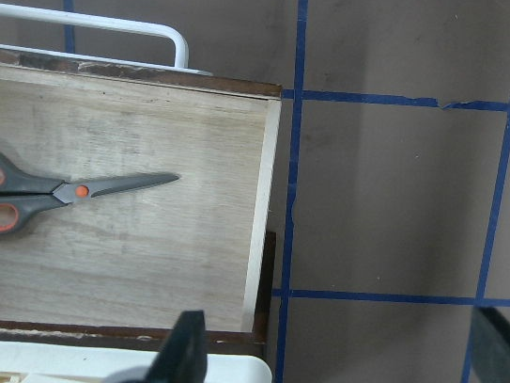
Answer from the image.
State the distance between the gripper fingertips and the handle at (20, 11). (Unit: mm)
around 318 mm
